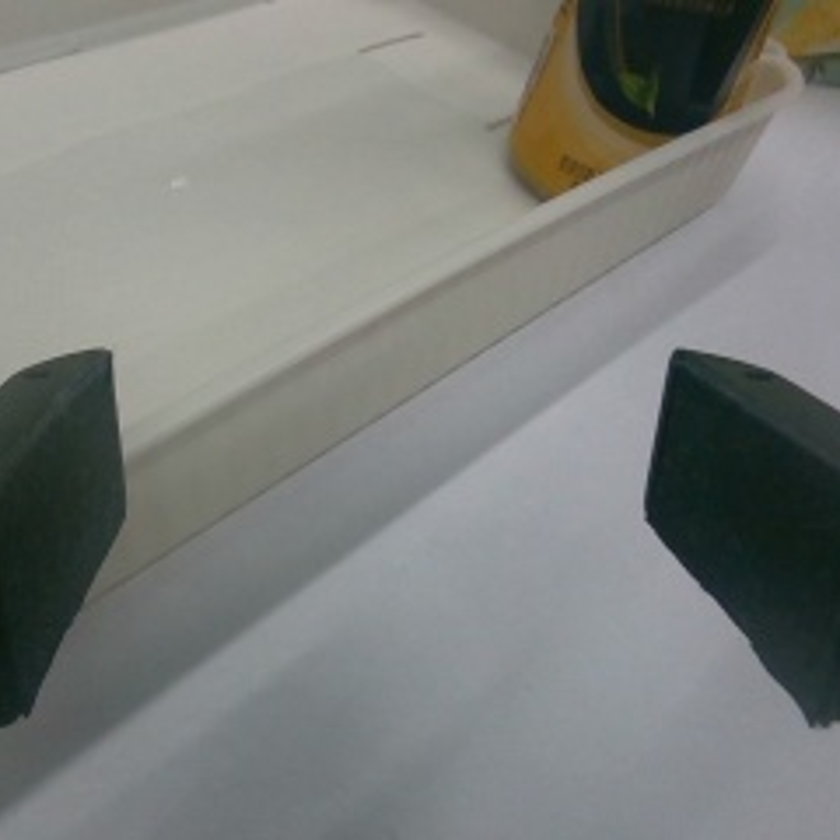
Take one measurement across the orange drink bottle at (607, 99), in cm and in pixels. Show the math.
Physical span ≈ 5.8 cm
Opposite edges: (523, 99), (743, 99)
Span in pixels = 743 - 523 = 220 px
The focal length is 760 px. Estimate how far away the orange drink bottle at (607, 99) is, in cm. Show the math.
Depth = focal length · physical span / span in pixels = 760 · 5.8 / 220 = 20.0 cm
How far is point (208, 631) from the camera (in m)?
0.132
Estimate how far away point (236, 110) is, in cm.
24.5
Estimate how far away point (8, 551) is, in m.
0.073
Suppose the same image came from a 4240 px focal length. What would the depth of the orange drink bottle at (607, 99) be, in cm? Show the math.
Depth = focal length · physical span / span in pixels = 4240 · 5.8 / 220 = 111.8 cm
